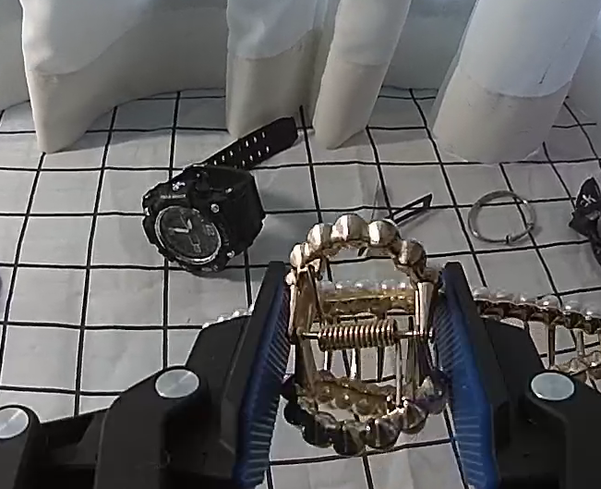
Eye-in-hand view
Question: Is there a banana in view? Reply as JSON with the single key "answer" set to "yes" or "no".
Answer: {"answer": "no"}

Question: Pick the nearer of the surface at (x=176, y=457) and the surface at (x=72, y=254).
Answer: surface at (x=176, y=457)

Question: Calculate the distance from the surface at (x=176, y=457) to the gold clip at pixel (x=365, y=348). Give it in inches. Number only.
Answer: 1.9

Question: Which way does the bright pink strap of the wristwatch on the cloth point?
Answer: The watch's strap is black, not bright pink, and it points up and to the right.

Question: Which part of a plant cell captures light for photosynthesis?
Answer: The chloroplast

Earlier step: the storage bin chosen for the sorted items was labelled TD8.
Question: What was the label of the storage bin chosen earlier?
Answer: TD8

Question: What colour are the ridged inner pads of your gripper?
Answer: Blue

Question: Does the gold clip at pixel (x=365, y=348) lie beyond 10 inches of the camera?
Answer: No

